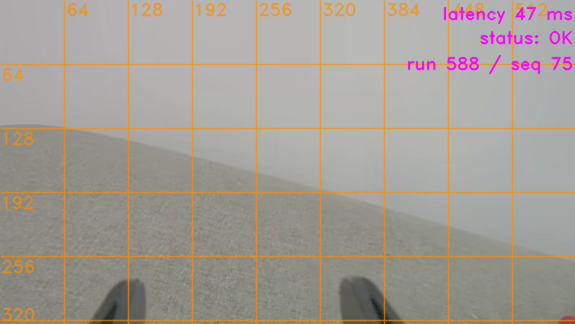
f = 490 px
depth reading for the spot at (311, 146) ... 63 centimetres.
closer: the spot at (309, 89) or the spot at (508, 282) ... The spot at (508, 282).
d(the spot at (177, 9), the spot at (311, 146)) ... 23 centimetres.
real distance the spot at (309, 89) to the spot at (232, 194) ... 23 centimetres.
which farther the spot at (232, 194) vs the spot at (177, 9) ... The spot at (177, 9).
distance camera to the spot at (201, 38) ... 59 centimetres.
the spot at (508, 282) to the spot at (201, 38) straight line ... 41 centimetres.
